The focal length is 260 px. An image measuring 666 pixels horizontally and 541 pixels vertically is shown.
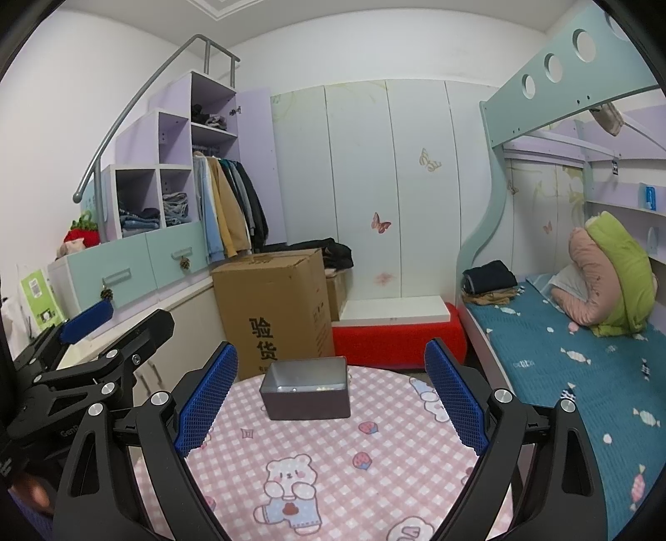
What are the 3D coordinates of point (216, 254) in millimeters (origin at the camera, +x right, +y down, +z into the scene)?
(-565, -115, 1217)

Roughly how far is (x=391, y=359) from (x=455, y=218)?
38.10 inches

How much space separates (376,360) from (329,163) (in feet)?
4.130

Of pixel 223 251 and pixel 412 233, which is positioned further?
pixel 412 233

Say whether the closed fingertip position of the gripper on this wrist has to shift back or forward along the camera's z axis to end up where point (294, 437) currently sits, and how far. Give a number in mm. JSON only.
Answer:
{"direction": "forward", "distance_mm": 228}

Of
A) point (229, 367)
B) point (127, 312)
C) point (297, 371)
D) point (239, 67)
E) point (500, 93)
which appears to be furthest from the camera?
point (239, 67)

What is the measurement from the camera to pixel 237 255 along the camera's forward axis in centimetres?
141.5

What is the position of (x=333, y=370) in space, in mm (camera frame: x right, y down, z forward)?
(10, 177, 469)

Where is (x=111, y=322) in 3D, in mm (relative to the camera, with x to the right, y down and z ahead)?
(-792, 165, 681)

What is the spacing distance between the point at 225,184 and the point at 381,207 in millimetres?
950

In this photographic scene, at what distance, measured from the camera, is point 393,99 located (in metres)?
1.330

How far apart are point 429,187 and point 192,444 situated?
5.479 feet

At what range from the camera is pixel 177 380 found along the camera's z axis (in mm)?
853

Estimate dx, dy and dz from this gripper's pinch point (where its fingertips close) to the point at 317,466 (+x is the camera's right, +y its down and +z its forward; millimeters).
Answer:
(-16, 235, 167)

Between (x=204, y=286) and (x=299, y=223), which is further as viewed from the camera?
(x=299, y=223)

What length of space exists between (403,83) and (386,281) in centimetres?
136.2

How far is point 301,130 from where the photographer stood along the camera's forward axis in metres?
1.513

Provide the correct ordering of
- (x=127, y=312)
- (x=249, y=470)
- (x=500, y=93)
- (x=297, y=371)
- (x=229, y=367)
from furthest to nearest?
(x=500, y=93) > (x=127, y=312) > (x=297, y=371) > (x=249, y=470) > (x=229, y=367)

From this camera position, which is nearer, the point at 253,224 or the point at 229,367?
the point at 229,367

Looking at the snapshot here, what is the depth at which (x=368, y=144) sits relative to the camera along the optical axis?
1.463m

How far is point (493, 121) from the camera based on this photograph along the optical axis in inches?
43.57

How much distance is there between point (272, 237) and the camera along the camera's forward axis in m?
1.691

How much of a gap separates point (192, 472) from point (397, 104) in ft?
6.178

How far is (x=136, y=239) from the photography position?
800 mm

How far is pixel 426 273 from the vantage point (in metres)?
1.624

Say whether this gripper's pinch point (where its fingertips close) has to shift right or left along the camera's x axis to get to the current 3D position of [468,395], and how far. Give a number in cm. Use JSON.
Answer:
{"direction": "right", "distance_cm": 4.9}

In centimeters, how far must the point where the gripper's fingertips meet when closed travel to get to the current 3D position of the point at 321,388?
38.9
